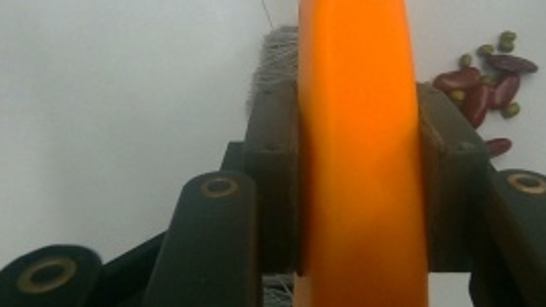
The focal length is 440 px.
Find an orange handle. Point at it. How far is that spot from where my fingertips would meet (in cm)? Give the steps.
Where the fingertips would meet: at (348, 157), depth ≈ 11.2 cm
Orange handle: at (360, 295), depth ≈ 7.9 cm
Forward = object depth − fingertip depth = 7.9 − 11.2 = -3.3 cm
Right of the fingertips ≈ 0.0 cm
Down from the fingertips ≈ 2.2 cm
Straight-line distance = √(forward² + right² + down²) = √((-3.3)² + 0.0² + 2.2²) = 4.0 cm
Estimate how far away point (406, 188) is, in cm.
8.4
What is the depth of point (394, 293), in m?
0.080
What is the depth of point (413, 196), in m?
0.084
